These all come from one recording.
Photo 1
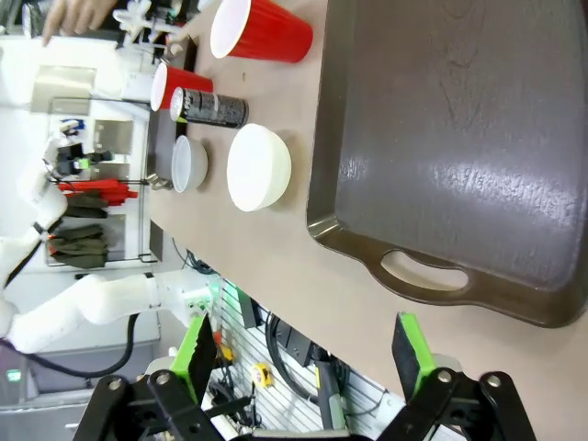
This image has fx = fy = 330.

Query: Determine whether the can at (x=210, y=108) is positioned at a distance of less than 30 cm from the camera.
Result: no
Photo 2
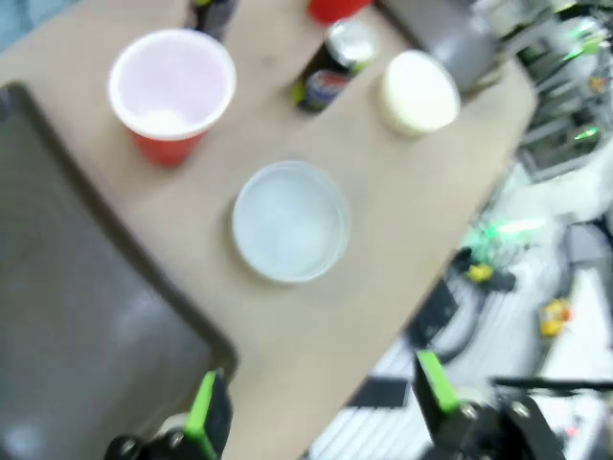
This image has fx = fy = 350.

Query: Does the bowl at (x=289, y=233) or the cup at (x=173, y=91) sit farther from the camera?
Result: Comparing the bowl at (x=289, y=233) with the cup at (x=173, y=91), the object at greater depth is the bowl.
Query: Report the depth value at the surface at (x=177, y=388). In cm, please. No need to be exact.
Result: The depth of the surface at (x=177, y=388) is 29 cm.
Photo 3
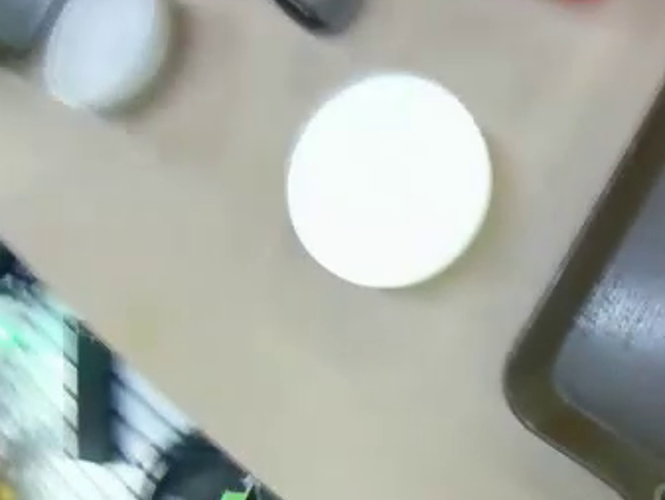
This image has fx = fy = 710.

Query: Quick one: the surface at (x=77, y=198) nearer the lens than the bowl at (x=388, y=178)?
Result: no
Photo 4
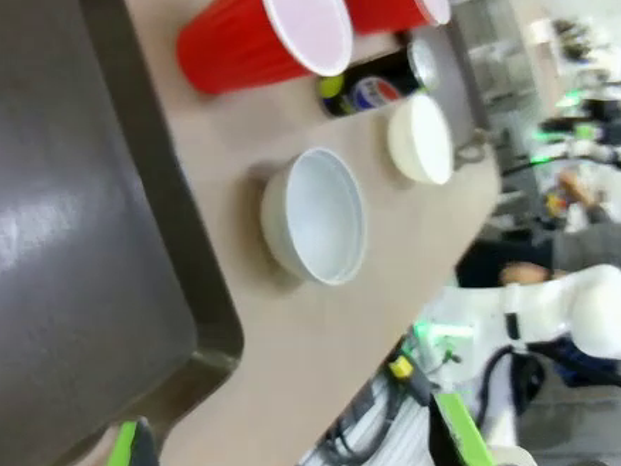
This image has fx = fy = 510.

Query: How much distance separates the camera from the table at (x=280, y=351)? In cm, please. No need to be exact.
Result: Looking through the camera, the table at (x=280, y=351) is about 42 cm away.
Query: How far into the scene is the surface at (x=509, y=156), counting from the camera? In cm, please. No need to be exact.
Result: The z-distance from the camera to the surface at (x=509, y=156) is 252 cm.
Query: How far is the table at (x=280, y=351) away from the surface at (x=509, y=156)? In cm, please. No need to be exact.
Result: The surface at (x=509, y=156) lies at a distance from the table at (x=280, y=351) of about 241 cm.
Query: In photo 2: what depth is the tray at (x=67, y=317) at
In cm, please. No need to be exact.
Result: Along the camera's viewing axis, the tray at (x=67, y=317) is 26 cm out.
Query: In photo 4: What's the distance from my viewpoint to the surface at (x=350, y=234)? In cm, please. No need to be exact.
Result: The surface at (x=350, y=234) lies at roughly 47 cm from the camera.
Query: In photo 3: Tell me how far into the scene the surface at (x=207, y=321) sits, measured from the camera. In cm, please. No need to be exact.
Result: Along the camera's viewing axis, the surface at (x=207, y=321) is 48 cm out.
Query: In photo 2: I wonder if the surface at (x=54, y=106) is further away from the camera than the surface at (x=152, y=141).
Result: yes
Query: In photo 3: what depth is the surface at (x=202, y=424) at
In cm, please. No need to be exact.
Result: In camera coordinates, the surface at (x=202, y=424) has a depth of 48 cm.
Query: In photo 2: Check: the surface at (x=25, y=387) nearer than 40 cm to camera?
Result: yes
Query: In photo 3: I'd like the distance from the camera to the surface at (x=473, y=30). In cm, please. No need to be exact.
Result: In camera coordinates, the surface at (x=473, y=30) has a depth of 42 cm.
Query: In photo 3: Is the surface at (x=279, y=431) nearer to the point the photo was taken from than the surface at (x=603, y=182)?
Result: no
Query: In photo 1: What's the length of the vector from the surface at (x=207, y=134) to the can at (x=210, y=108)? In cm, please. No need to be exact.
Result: The surface at (x=207, y=134) and the can at (x=210, y=108) are 18 cm apart.
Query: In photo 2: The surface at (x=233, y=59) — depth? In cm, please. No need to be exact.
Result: The surface at (x=233, y=59) has a depth from the camera of 37 cm.
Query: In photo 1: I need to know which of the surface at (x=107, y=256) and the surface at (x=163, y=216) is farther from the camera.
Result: Of the two, the surface at (x=107, y=256) and the surface at (x=163, y=216), the farther is the surface at (x=107, y=256).
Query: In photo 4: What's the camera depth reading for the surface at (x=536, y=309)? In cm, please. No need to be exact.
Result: The distance from the camera to the surface at (x=536, y=309) comes out to 89 cm.
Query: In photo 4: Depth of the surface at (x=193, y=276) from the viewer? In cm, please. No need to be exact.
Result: Relative to the camera, the surface at (x=193, y=276) sits at a depth of 34 cm.
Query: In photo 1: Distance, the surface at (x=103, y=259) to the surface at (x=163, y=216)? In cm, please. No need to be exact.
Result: As the crow flies, the surface at (x=103, y=259) to the surface at (x=163, y=216) is 316 cm.
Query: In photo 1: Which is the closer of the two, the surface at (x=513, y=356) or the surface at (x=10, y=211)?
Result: Comparing how far the surface at (x=513, y=356) and the surface at (x=10, y=211) are from the camera, the nearer is the surface at (x=513, y=356).
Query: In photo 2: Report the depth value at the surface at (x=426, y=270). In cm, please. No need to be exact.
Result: The surface at (x=426, y=270) lies at roughly 44 cm from the camera.
